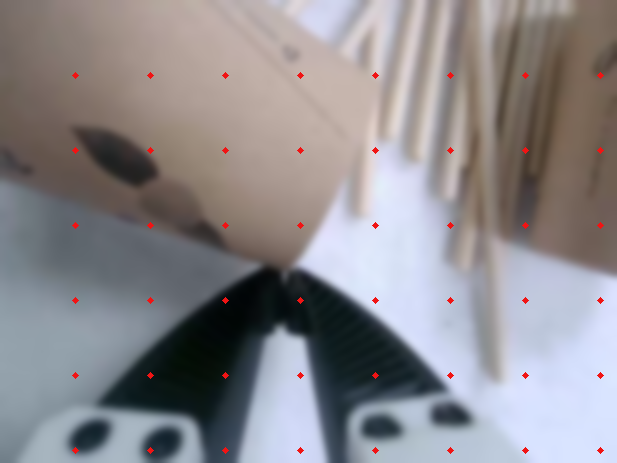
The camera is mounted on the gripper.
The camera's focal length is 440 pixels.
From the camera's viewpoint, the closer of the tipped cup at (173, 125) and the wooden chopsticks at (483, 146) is the tipped cup.
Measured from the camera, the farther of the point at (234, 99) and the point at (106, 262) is the point at (106, 262).
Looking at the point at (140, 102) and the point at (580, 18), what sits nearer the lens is the point at (140, 102).
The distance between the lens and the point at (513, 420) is 6.3 inches.
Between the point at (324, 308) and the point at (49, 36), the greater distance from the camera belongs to the point at (324, 308).
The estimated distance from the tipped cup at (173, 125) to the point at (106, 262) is 3.2 inches.
